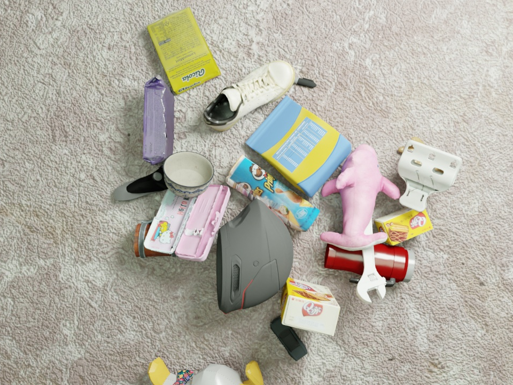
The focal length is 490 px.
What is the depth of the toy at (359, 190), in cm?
111.5
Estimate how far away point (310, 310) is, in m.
1.050
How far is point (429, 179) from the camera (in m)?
1.040
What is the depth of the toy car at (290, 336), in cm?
117.6
